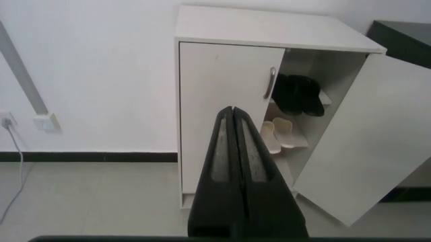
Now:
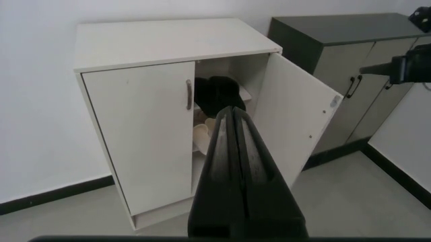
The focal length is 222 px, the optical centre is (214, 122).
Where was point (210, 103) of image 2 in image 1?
[286, 100]
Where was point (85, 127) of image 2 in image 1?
[162, 102]
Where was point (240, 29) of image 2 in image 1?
[336, 26]
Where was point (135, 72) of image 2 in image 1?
[226, 49]
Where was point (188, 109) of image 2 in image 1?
[265, 98]
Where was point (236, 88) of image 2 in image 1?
[317, 90]
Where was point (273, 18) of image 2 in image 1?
[375, 21]
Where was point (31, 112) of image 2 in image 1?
[124, 79]
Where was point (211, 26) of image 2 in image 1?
[304, 21]
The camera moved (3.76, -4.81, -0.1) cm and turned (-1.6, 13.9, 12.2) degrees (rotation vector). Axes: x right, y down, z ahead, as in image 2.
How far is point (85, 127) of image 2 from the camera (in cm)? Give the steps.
In image 1: (162, 102)
Lens distortion: small
With the camera's turn undone = (162, 102) rotated by (1.6, -13.9, -12.2) degrees = (96, 112)
Parallax in y = 112 - 127 = -15 px
Pixels from centre = 112 - 122 = -10 px
Depth = (focal length * move down - pixels from centre * move ahead) / parallax = (222 * (-4.81) - (-10) * (-0.1)) / (-15) = (-1067.82 - 1) / (-15) = -1068.82 / (-15) = 71.3 cm
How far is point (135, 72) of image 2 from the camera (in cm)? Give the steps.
In image 1: (226, 49)
Lens distortion: small
With the camera's turn undone = (226, 49) rotated by (1.6, -13.9, -12.2) degrees = (155, 45)
Parallax in y = 45 - 72 = -27 px
Pixels from centre = 45 - 122 = -77 px
Depth = (focal length * move down - pixels from centre * move ahead) / parallax = (222 * (-4.81) - (-77) * (-0.1)) / (-27) = (-1067.82 - 7.7) / (-27) = -1075.52 / (-27) = 39.8 cm
